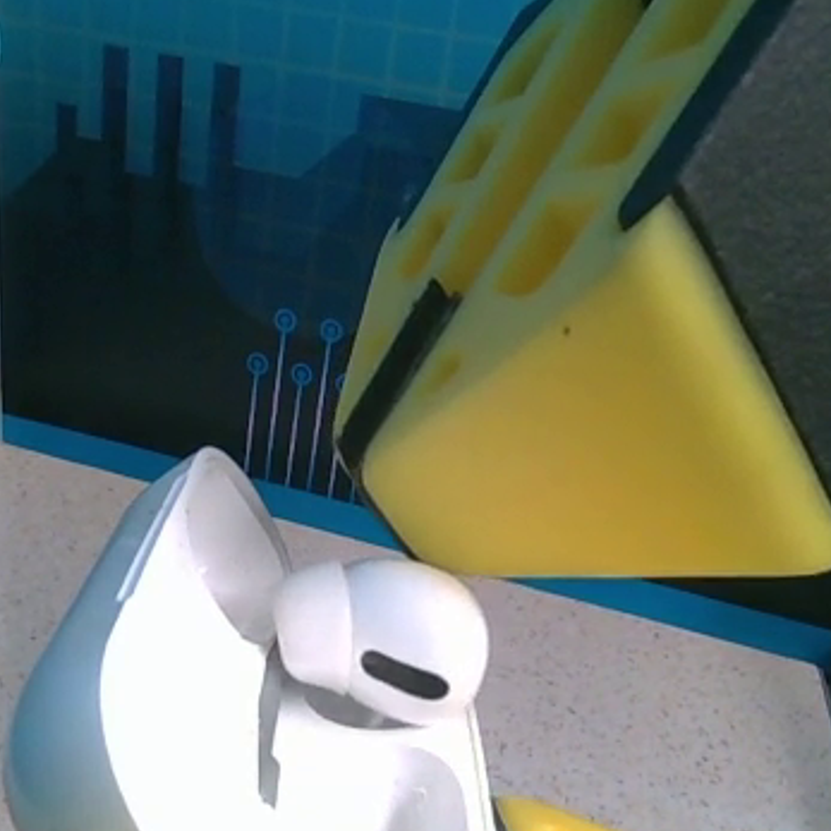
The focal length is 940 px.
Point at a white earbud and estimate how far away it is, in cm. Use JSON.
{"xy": [389, 635], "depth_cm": 7.8}
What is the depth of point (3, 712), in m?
0.48
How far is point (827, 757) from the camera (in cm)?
53.6
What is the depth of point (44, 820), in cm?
6.4
